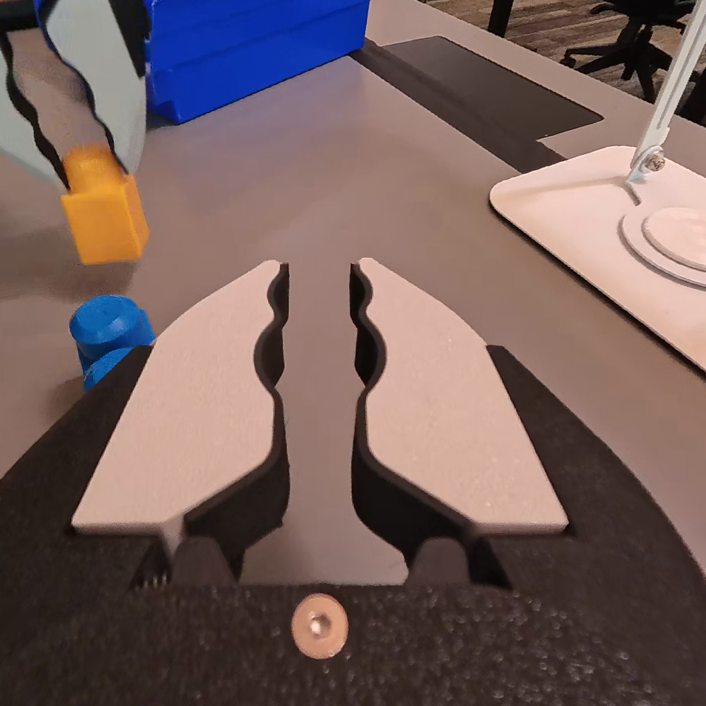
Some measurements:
camera to point (390, 98) distance pls
Measure in metres. -> Approx. 0.440 m
camera to point (267, 511) distance pls
Measure in metres. -> Approx. 0.076 m
camera to point (10, 69) distance pls
Measure in metres. -> Approx. 0.169 m
camera to point (123, 216) distance pls
Measure in metres. -> Approx. 0.229 m
camera to point (551, 439) distance pls
Measure in metres. -> Approx. 0.080 m
camera to point (678, 655) distance pls
Measure in metres. -> Approx. 0.058 m
